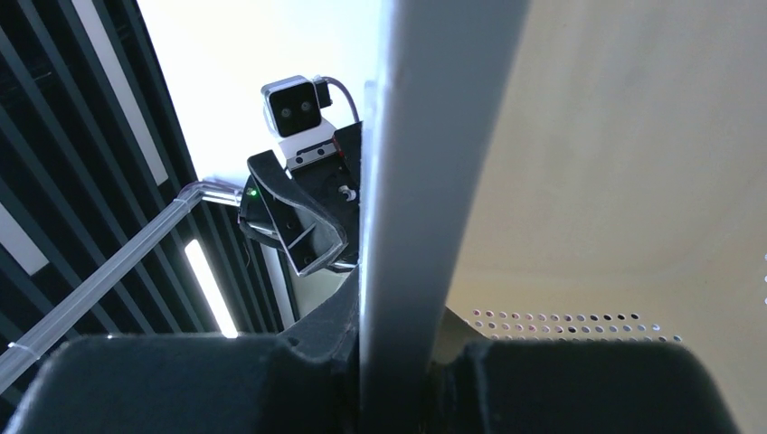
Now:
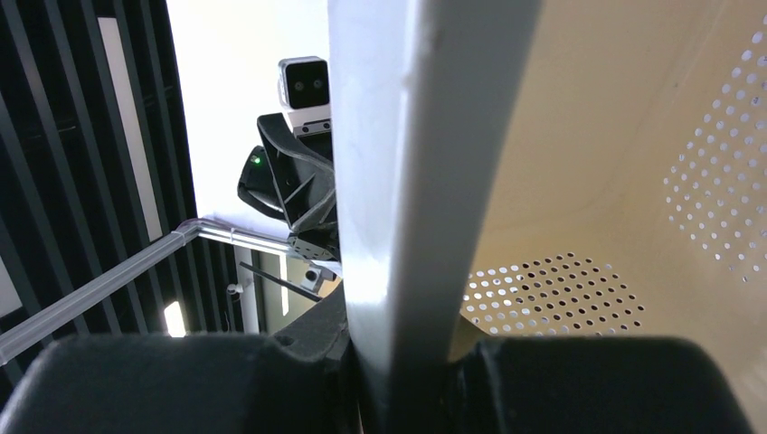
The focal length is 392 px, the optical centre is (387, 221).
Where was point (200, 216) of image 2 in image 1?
[200, 179]
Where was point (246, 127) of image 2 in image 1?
[232, 83]
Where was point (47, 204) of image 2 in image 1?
[45, 161]
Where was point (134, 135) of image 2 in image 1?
[116, 74]
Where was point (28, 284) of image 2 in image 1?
[49, 241]
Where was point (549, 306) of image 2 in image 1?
hidden
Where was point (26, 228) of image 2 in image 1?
[31, 187]
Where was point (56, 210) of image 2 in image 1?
[55, 165]
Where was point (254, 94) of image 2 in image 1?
[235, 44]
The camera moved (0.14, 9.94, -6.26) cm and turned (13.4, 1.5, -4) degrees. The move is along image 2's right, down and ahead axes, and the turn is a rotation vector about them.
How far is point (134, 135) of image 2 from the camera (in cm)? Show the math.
Match in image 1: (116, 74)
Lens distortion: small
Corrected for the turn = (116, 74) rotated by (-13.4, -1.5, 4) degrees = (125, 152)
Disparity in y = 152 - 135 = 17 px
Pixels from centre = 152 - 221 = -69 px
Depth = (focal length × move down - pixels from centre × move ahead) / disparity = (392 × 9.94 - (-69) × (-6.26)) / 17 = (3896.48 - 431.94) / 17 = 3464.54 / 17 = 203.8 cm
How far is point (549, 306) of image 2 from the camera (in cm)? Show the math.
Match in image 1: hidden, so can't triangulate
Depth ≈ 25.7 cm
